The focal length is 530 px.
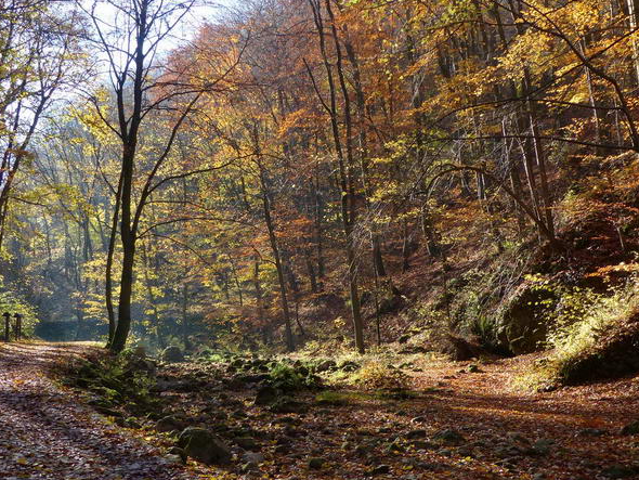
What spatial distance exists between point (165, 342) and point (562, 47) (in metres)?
28.4

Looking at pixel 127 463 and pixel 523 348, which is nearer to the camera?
pixel 127 463

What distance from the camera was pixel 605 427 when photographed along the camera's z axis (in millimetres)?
6625

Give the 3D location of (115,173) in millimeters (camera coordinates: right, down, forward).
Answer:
(-10796, -3493, 27192)

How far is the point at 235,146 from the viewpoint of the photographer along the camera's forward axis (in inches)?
550

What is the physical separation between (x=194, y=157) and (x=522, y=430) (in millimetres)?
18410

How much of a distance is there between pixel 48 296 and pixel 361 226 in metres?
39.8

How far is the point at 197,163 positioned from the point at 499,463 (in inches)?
775

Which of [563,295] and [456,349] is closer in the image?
[563,295]

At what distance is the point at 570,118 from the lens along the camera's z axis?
19.8 meters

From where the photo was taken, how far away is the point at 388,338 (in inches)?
710

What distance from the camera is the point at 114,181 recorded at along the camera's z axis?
31.3 m

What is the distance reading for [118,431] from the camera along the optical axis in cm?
617

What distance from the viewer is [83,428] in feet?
20.1

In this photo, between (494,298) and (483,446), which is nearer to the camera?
(483,446)

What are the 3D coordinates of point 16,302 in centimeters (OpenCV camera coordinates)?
(-1340, 278, 2276)

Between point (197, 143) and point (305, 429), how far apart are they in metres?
16.2

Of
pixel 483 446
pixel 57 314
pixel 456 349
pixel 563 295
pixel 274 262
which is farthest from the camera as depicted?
pixel 57 314

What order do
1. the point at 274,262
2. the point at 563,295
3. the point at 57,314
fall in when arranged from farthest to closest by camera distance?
the point at 57,314 → the point at 274,262 → the point at 563,295

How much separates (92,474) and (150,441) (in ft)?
4.32

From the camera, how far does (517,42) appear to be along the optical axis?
35.5 ft

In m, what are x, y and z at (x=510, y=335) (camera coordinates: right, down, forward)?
(4.41, 2.20, 12.75)

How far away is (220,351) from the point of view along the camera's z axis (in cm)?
2239
